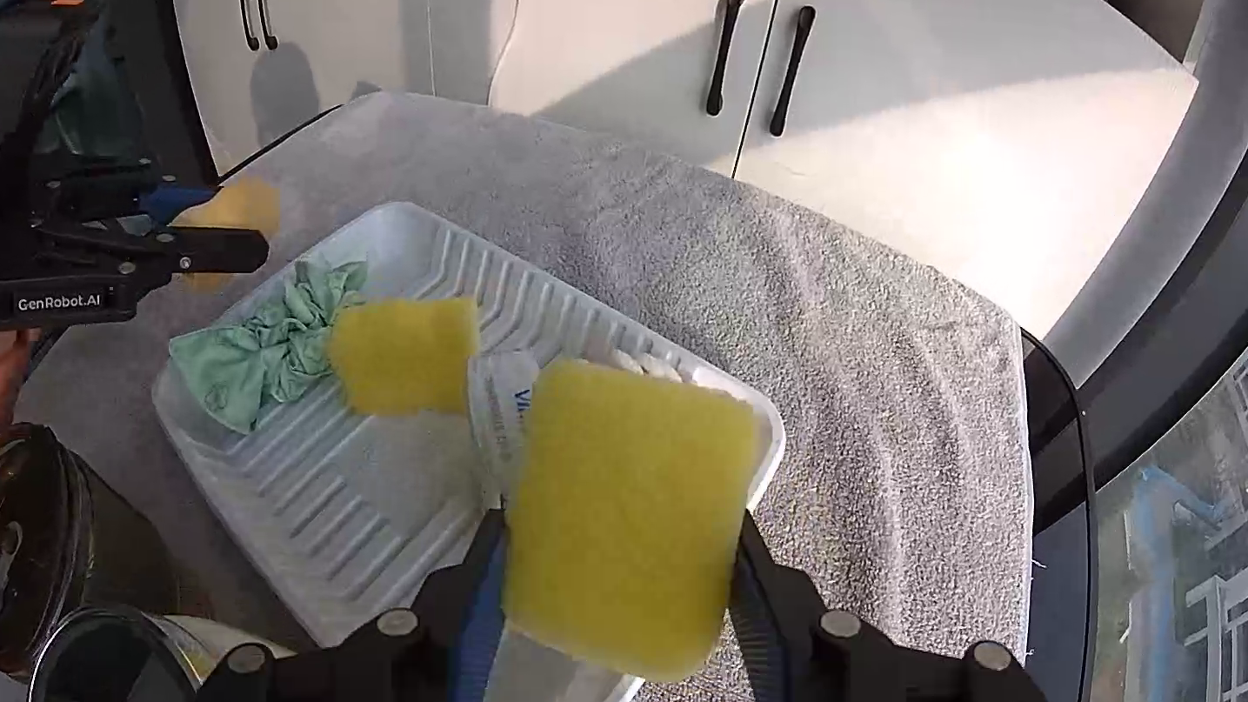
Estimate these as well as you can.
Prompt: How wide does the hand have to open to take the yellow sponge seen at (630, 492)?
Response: The yellow sponge seen at (630, 492) measures 48 mm across.

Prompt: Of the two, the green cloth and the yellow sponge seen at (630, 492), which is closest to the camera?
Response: Between the green cloth and the yellow sponge seen at (630, 492), the lens is nearest to the yellow sponge.

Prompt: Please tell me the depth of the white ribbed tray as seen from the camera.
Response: The z-distance from the camera to the white ribbed tray is 215 mm.

